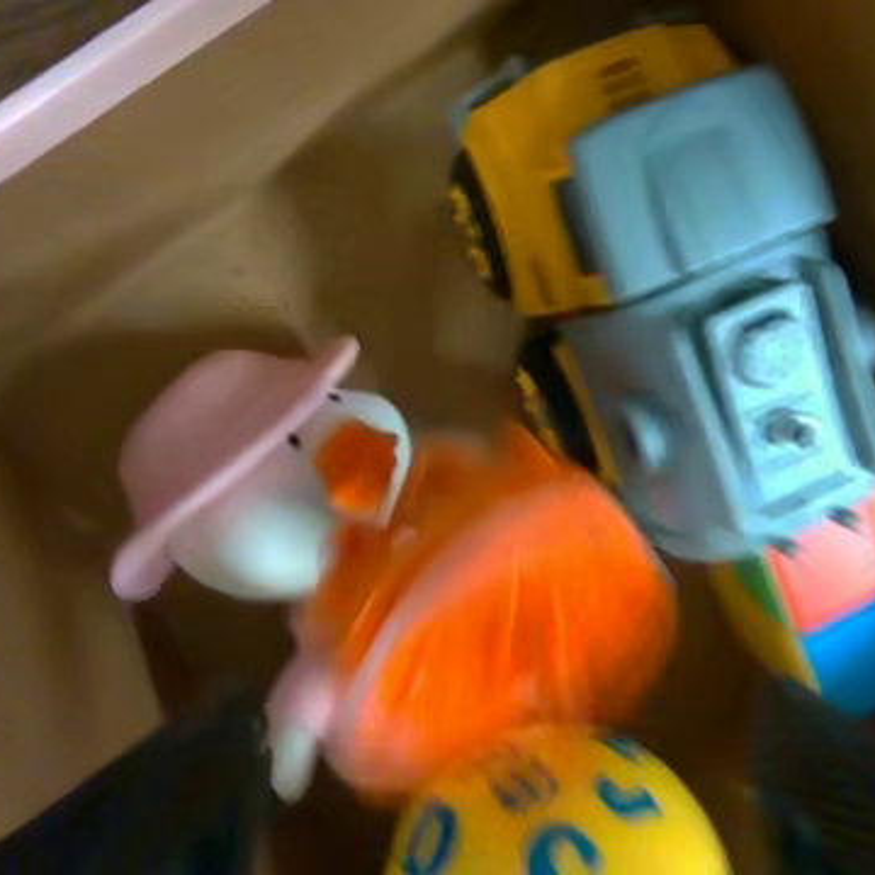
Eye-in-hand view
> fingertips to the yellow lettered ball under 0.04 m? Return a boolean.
false
